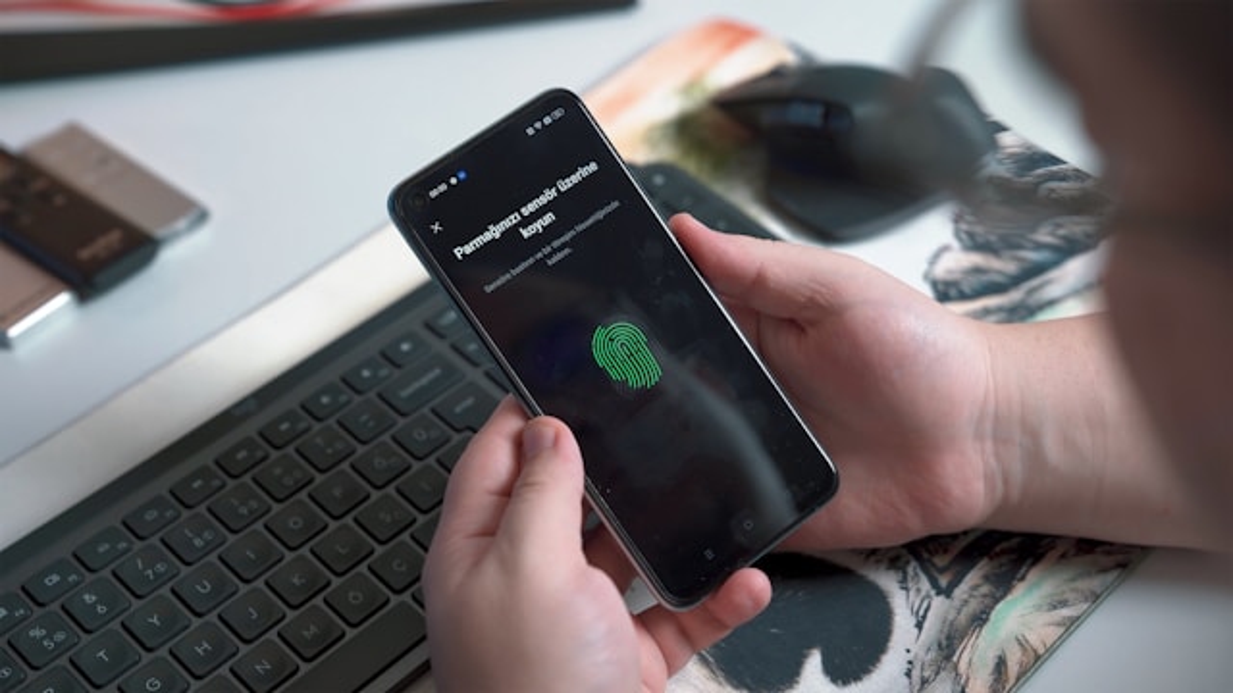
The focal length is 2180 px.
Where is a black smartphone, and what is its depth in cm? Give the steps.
Location: (617, 345)
Opposite edges: (474, 137), (760, 553)
Size in pixels = √((760 - 474)² + (553 - 137)²) = 505 px
True size ≈ 16.4 cm
Distance = focal length × true size / size in pixels = 2180 × 16.4 / 505 = 70.8 cm
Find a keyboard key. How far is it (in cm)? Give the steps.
Location: (420, 384)
Opposite edges: (388, 403), (455, 366)
Size in pixels = √((455 - 388)² + (403 - 366)²) = 77 px
True size ≈ 2.7 cm
Distance = focal length × true size / size in pixels = 2180 × 2.7 / 77 = 76.4 cm
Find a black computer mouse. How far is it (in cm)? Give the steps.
Location: (860, 141)
Opposite edges: (711, 101), (995, 147)
Size in pixels = √((995 - 711)² + (147 - 101)²) = 288 px
True size ≈ 10.9 cm
Distance = focal length × true size / size in pixels = 2180 × 10.9 / 288 = 82.5 cm
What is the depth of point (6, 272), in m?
0.808
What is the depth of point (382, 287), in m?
0.809
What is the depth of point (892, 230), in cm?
83.2
